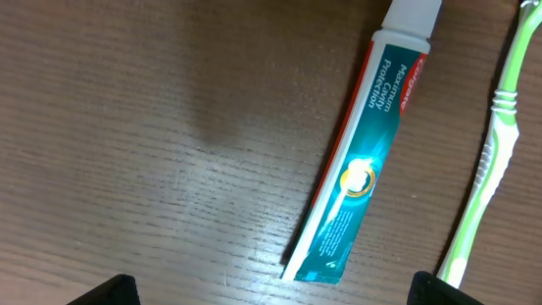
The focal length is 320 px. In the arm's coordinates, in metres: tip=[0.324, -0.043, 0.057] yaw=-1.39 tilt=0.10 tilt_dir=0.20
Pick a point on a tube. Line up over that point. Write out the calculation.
Tube: pixel (356, 167)
Spot straight below the gripper: (263, 196)
Offset right in the picture ≈ 0.039 m
Offset up in the picture ≈ 0.023 m
Picture right, in the arm's axes = (cos(yaw), sin(yaw)) = (cos(-1.39), sin(-1.39)) = (0.180, -0.984)
Picture up, in the arm's axes = (-sin(yaw), cos(yaw)) = (0.984, 0.180)
Move = offset right · picture right + offset up · picture up = 0.039 · (0.180, -0.984) + 0.023 · (0.984, 0.180) = (0.030, -0.034) m
Goal = tip + move = (0.324, -0.043) + (0.030, -0.034) = (0.354, -0.077) m
Distance to move = √(0.030² + (-0.034)²) = 0.045 m
Lined up before moving (within 0.02 m)? 0.045 ≥ 0.02, so no
